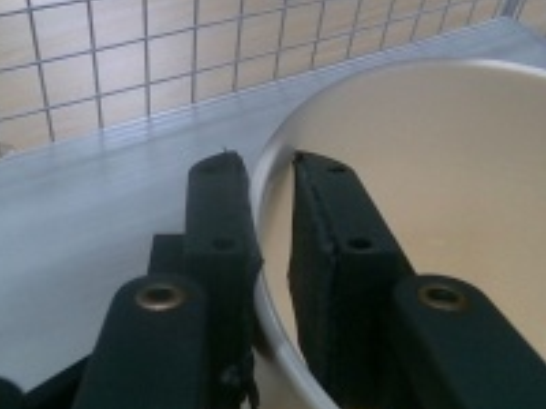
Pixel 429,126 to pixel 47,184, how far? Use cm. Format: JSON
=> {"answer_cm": 16.5}
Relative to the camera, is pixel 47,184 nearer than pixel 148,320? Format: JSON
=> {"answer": false}
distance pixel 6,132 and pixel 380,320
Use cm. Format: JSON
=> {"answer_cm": 26.5}
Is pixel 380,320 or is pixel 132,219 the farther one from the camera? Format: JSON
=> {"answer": "pixel 132,219"}
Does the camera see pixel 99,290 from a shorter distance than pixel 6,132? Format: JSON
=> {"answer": true}
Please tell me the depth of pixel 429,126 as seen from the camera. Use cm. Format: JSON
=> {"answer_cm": 17.9}
